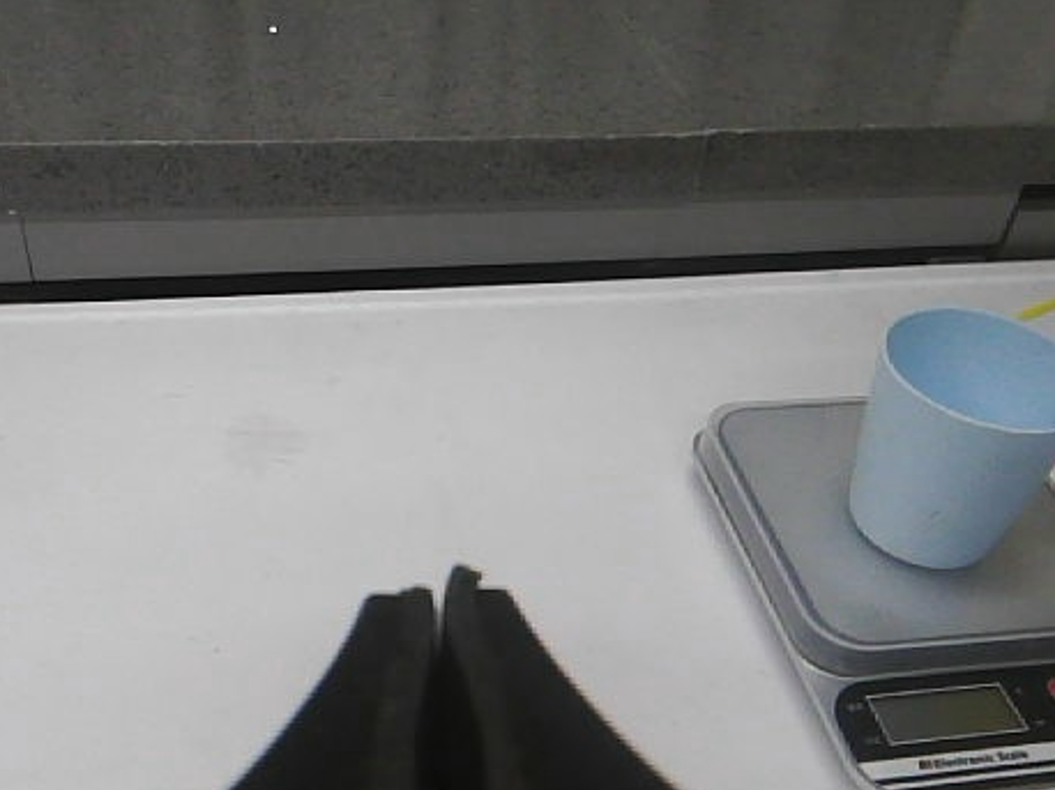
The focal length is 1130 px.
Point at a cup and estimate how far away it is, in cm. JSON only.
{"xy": [964, 473], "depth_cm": 40.9}
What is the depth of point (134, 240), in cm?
62.5
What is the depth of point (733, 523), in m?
0.491
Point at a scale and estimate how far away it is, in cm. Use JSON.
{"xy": [993, 692], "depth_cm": 42.5}
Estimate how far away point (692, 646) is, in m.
0.459
